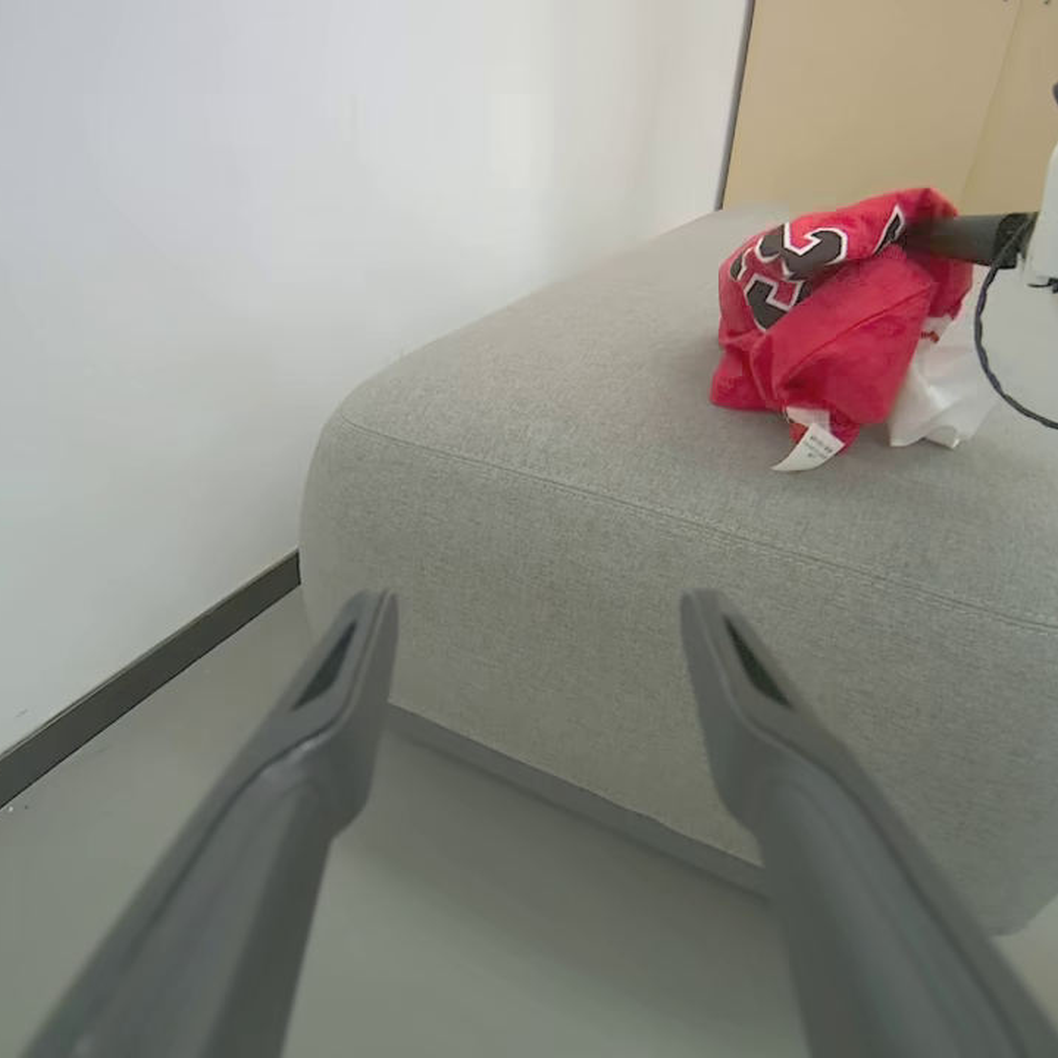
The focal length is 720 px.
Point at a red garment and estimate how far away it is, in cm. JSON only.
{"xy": [830, 299], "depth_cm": 38.3}
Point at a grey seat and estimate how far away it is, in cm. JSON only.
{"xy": [537, 487], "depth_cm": 45.5}
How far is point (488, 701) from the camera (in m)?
0.53
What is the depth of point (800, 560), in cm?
39.6
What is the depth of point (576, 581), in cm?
44.7
